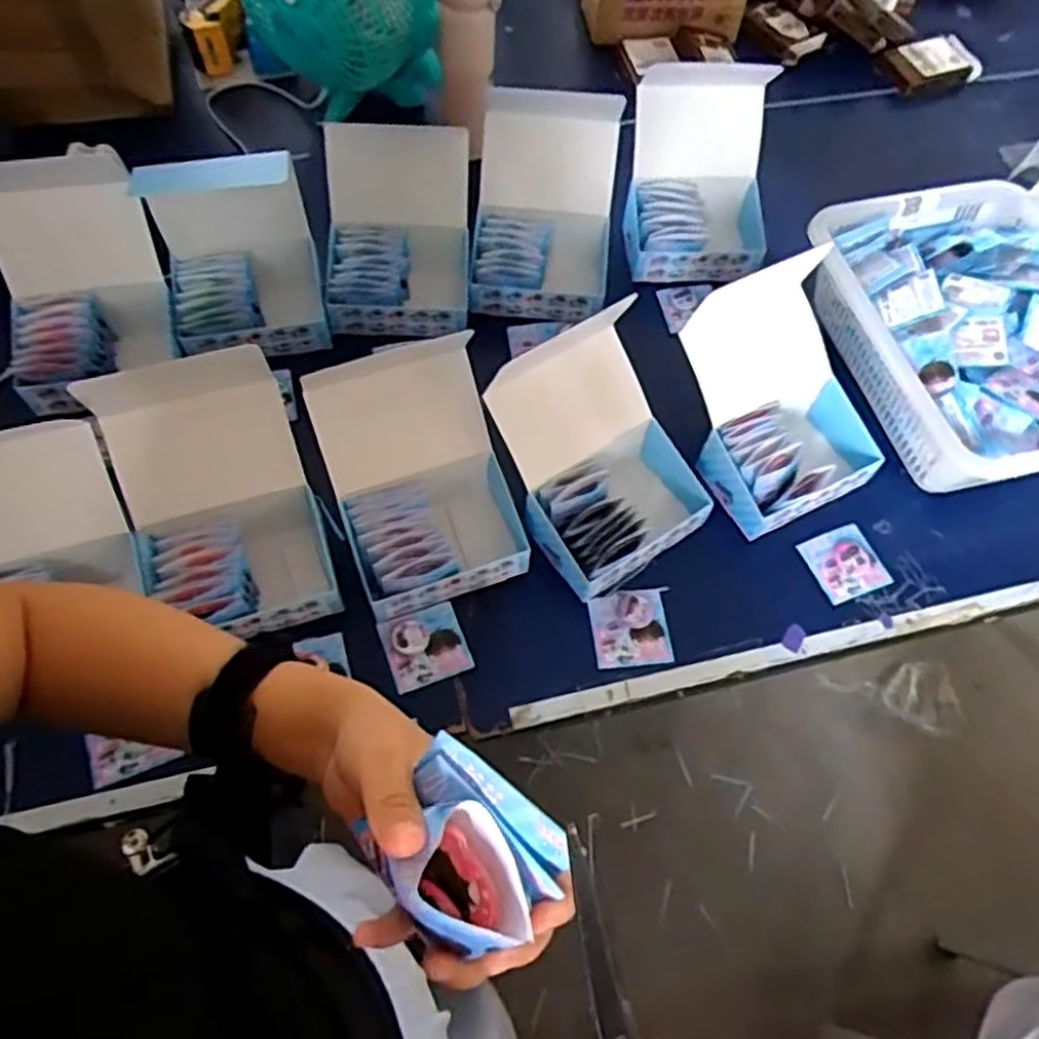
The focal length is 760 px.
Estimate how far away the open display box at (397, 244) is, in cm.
77.6
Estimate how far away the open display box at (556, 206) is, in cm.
82.0
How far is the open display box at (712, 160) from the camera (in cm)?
85.8
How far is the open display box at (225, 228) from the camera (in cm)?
78.3
